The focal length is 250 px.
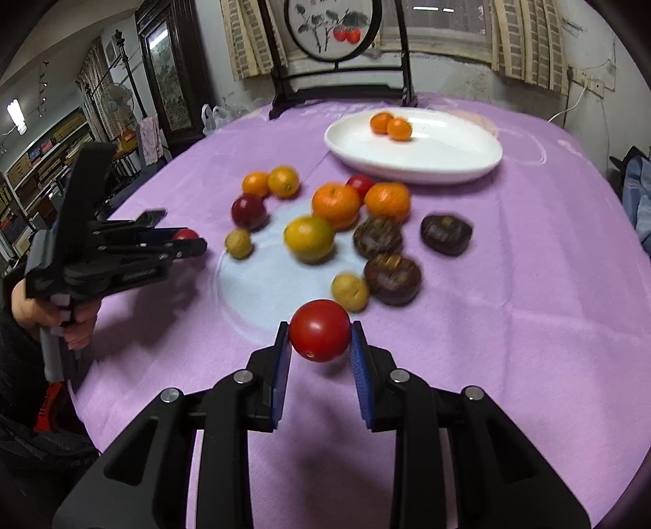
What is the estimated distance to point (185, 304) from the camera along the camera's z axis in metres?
0.203

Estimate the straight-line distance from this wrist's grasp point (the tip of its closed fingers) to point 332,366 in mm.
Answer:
33

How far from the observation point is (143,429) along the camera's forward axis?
4.5cm

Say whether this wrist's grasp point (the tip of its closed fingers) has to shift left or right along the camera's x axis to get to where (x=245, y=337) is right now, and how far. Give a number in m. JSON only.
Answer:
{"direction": "left", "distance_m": 0.057}

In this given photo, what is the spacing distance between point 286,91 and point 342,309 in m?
0.685

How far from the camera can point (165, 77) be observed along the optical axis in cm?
108.8

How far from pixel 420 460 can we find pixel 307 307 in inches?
3.25

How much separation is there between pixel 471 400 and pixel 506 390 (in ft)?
0.305

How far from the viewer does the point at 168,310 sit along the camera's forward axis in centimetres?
20.2

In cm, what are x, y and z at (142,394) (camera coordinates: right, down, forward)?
(-14.7, 10.5, 14.5)

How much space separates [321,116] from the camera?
466 mm

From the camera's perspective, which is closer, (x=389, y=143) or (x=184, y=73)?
(x=389, y=143)

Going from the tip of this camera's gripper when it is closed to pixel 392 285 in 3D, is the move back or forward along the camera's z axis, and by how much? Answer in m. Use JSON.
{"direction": "forward", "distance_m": 0.030}

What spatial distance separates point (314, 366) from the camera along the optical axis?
0.151 metres

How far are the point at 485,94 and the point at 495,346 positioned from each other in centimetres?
114.6

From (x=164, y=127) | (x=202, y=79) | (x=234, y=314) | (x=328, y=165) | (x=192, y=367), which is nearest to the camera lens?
(x=192, y=367)

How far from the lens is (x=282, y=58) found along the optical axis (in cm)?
91.9

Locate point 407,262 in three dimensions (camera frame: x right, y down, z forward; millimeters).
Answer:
(59, -3, 168)

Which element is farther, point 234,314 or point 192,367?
point 234,314

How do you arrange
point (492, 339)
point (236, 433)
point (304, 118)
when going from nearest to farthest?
point (236, 433), point (492, 339), point (304, 118)

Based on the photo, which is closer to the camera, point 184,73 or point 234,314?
point 234,314

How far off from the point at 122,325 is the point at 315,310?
23.0cm

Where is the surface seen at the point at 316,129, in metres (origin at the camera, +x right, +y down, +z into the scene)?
(-0.010, -0.257, 0.422)

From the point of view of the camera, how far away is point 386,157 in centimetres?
30.5

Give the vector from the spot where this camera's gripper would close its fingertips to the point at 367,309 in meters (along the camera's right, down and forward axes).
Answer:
(0.031, -0.006, 0.043)

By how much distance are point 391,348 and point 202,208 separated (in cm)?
29.1

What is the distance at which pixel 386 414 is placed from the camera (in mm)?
62
